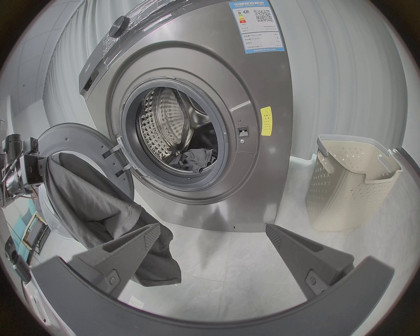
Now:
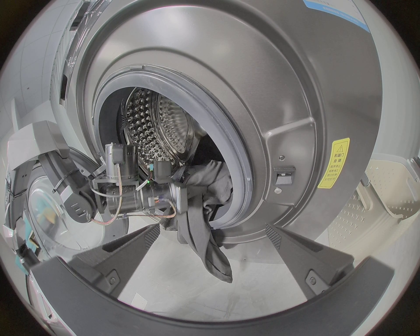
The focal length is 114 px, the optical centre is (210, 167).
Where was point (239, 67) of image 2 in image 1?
[218, 81]
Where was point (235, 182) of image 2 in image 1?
[218, 137]
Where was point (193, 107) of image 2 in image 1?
[198, 98]
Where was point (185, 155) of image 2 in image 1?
[180, 145]
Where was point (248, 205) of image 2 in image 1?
[227, 153]
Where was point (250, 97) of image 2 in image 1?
[222, 94]
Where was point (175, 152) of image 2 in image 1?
[172, 144]
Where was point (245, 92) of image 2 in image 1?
[221, 92]
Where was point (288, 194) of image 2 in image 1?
[249, 144]
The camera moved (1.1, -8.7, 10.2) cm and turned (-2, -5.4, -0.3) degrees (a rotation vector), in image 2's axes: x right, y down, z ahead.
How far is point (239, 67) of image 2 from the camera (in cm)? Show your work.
In image 1: (218, 81)
Lens distortion: too large to triangulate
Estimated depth ~ 6.2 cm
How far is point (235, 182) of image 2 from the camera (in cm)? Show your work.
In image 1: (218, 137)
Lens distortion: small
Corrected for the turn = (218, 137) rotated by (2, 5.4, 0.3) degrees = (229, 132)
Parallax in y = 132 - 182 = -50 px
Pixels from centre = 132 - 167 = -35 px
Depth = (focal length * move down - pixels from centre * move ahead) / parallax = (114 * (-8.7) - (-35) * 10.2) / (-50) = (-991.8 - (-357)) / (-50) = -634.8 / (-50) = 12.7 cm
